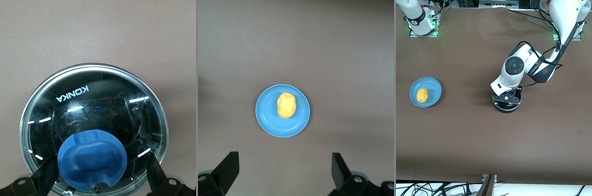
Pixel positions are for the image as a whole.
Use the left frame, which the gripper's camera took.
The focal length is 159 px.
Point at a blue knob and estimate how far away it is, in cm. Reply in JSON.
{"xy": [92, 157], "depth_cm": 13.3}
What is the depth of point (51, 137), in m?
0.18
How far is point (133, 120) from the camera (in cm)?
18.3
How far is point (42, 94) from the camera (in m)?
0.17
